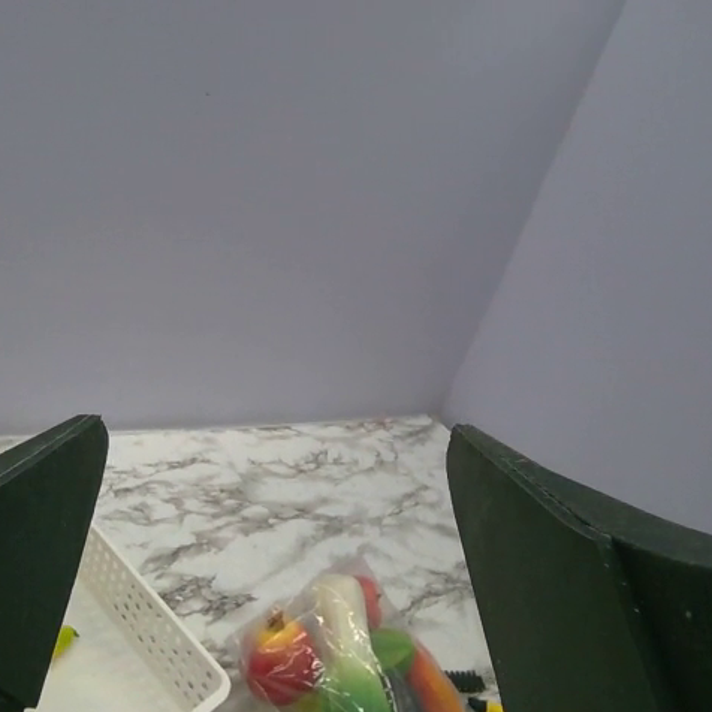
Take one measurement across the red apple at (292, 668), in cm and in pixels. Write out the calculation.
Actual span ≈ 6.8 cm
Endpoints: (253, 644), (316, 684)
Span in the image = √((316 − 253)² + (684 − 644)²) = 75 px
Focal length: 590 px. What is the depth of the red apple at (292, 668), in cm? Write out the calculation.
Distance = focal length × actual span / span in the image = 590 × 6.8 / 75 = 53.5 cm
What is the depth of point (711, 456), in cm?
80.7
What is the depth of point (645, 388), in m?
0.88
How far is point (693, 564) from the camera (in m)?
0.06
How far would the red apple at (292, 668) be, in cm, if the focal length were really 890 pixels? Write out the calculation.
Distance = focal length × actual span / span in the image = 890 × 6.8 / 75 = 80.7 cm
